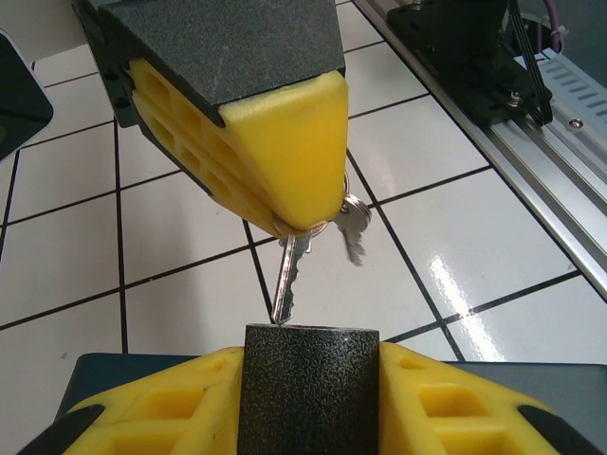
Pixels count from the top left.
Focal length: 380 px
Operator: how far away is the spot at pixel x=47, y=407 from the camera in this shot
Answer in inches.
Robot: 9.2 inches
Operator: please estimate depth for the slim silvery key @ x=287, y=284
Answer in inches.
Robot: 3.8 inches
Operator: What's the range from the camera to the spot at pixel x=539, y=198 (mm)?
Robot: 276 millimetres
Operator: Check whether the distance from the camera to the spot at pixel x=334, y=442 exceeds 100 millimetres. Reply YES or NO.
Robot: NO
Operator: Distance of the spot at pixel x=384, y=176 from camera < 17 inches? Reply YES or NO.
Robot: YES
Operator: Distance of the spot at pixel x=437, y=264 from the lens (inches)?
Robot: 10.1 inches
